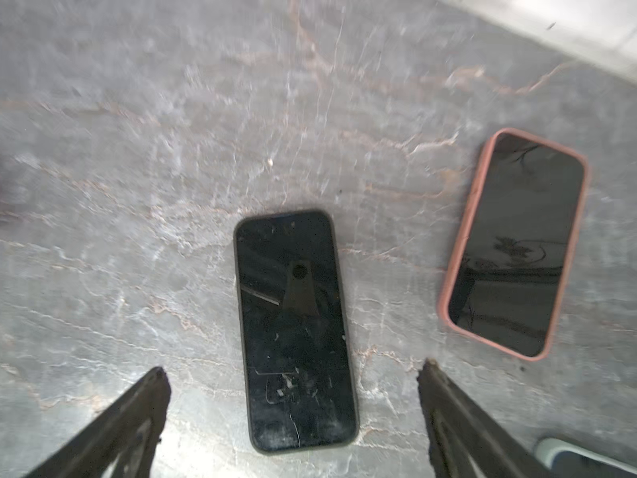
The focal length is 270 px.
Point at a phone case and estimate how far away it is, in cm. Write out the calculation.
Position in the image: (475, 194)
Edges: (460, 227), (571, 259)
Apparent span = sqrt((571 - 460)**2 + (259 - 227)**2) = 116 px
Physical span ~ 8.0 cm
Distance = focal length * physical span / apparent span = 270 * 8.0 / 116 = 18.6 cm
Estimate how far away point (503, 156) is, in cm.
20.5
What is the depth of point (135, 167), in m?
0.217
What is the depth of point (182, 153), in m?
0.219
